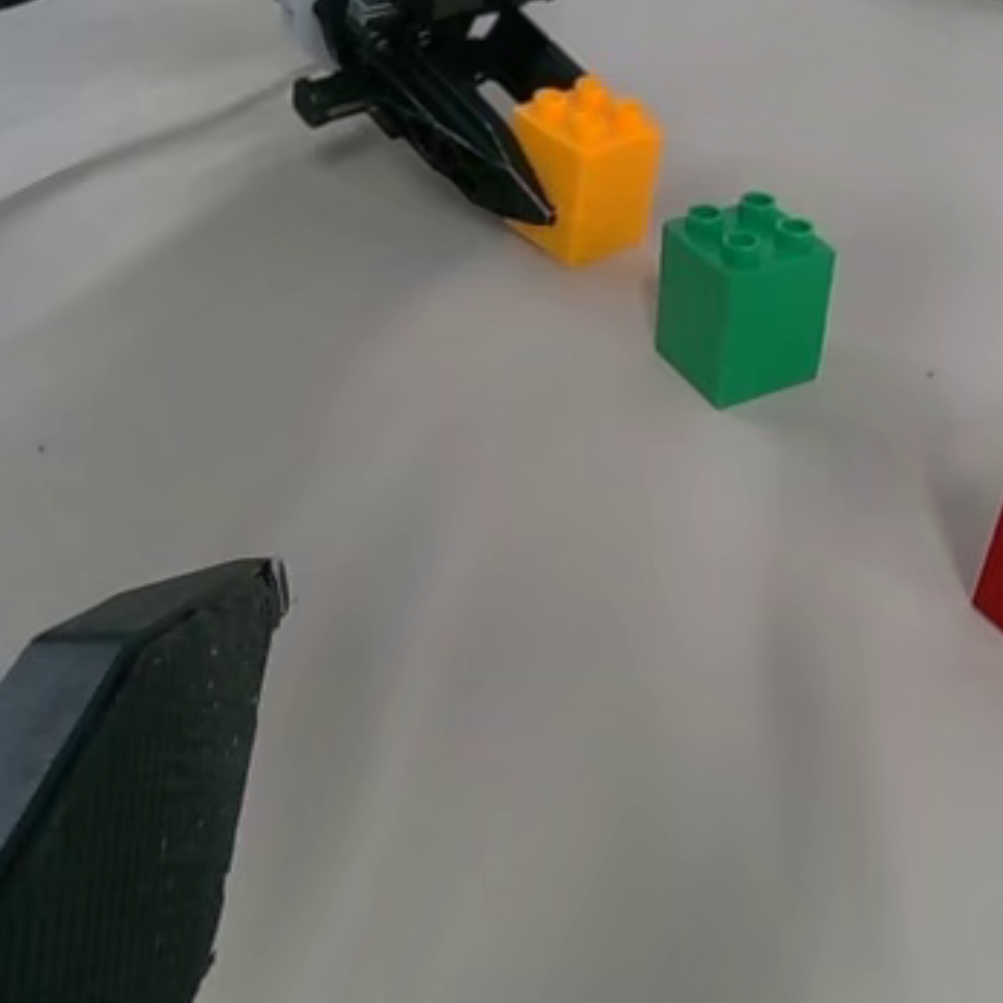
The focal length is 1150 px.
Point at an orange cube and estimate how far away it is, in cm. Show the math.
Position in the image: (588, 140)
Edge pixels: (588, 76), (588, 261)
Size in pixels = 261 - 76 = 185 px
True size ≈ 5.3 cm
Depth = focal length · true size / size in pixels = 1150 · 5.3 / 185 = 32.9 cm
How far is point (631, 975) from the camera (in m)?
0.181
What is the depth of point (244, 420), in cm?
29.0
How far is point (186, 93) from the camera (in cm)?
44.9
